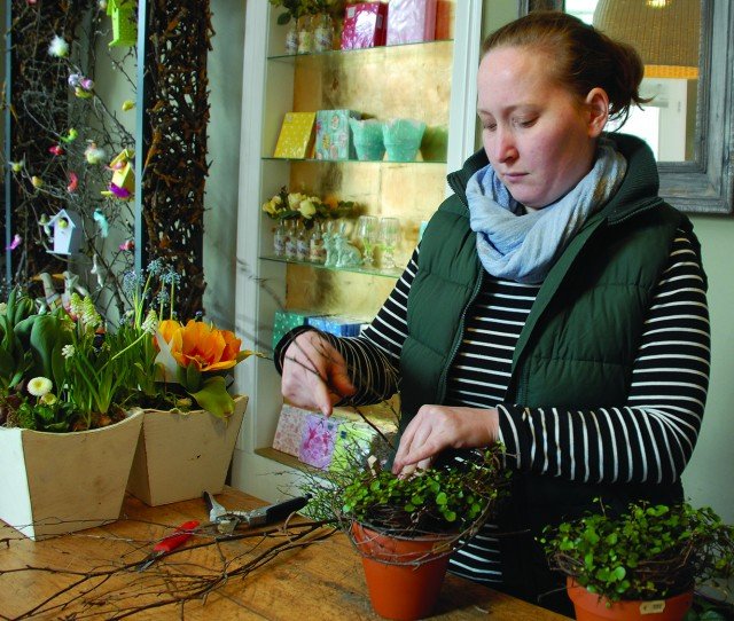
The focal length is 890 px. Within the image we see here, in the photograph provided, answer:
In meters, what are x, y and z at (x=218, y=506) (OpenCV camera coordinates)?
(-0.23, 0.31, 1.40)

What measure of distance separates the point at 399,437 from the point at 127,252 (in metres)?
2.62

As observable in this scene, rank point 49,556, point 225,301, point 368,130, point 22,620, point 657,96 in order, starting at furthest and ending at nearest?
1. point 225,301
2. point 368,130
3. point 657,96
4. point 49,556
5. point 22,620

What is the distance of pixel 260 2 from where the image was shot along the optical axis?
336cm

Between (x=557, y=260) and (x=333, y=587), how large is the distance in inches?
24.6

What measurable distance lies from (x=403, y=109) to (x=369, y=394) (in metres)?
1.91

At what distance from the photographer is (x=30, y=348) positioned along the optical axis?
1402 millimetres

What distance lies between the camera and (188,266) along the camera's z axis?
3.41 m

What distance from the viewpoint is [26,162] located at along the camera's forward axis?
4.02 meters

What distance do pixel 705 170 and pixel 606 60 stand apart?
103cm

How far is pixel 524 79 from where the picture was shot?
1.38 meters

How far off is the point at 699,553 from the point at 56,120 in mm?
3782

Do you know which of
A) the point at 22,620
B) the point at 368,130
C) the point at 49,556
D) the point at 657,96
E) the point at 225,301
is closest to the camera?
the point at 22,620

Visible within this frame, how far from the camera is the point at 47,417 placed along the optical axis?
1.30 metres

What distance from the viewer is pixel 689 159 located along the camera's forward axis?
238 centimetres

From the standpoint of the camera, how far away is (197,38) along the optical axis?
331cm

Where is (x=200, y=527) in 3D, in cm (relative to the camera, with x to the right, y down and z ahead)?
(-25, 32, 132)

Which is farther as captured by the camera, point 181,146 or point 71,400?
point 181,146

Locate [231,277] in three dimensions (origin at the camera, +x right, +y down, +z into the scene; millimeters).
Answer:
(-586, -141, 3828)

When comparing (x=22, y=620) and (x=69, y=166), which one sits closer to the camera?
(x=22, y=620)

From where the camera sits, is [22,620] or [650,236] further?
[650,236]

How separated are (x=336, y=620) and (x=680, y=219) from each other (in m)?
0.82

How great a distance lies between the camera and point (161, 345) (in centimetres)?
146
